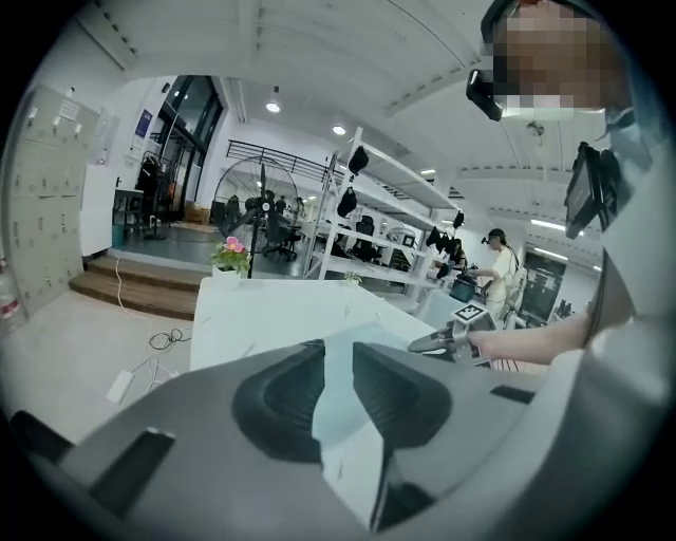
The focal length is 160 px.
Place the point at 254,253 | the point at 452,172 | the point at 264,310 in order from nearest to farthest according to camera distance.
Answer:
the point at 264,310 → the point at 254,253 → the point at 452,172

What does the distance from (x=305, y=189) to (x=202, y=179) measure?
4244 millimetres

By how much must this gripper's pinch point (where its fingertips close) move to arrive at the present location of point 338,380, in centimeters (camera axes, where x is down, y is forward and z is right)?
(15.2, 14.1, -0.6)

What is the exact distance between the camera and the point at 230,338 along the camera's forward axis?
0.268m

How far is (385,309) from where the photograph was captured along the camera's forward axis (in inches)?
24.63

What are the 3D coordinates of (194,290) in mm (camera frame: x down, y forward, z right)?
(237, 1289, -1444)

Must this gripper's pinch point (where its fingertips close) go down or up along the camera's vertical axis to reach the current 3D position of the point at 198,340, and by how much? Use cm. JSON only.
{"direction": "down", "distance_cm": 8.6}

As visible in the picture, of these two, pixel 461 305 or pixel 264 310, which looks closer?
pixel 264 310

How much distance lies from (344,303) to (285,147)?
7.857 m

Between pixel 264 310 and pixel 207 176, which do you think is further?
pixel 207 176

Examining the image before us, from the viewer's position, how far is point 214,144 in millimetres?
4002

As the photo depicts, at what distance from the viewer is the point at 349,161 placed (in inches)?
49.97

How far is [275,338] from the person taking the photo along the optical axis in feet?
1.031

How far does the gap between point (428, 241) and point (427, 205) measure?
102.1cm

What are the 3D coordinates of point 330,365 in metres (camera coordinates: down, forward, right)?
(0.194, 0.286, -0.015)

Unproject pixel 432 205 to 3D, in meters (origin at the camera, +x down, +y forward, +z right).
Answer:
(-1.041, 2.381, 1.610)

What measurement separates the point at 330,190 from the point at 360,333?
5.801 ft

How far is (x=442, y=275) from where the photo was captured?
7.159 feet

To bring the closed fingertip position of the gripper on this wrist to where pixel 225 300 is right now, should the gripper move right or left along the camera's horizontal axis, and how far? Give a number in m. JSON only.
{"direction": "left", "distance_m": 0.316}

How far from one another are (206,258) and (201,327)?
6.949 ft

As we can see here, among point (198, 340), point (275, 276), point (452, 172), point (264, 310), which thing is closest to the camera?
point (198, 340)

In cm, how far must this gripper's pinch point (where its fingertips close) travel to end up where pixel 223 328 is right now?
31.9

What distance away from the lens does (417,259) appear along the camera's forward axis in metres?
2.764

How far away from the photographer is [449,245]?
205.0 cm

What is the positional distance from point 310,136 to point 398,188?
6410mm

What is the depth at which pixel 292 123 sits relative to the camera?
527.9 centimetres

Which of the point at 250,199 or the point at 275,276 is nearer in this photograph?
the point at 250,199
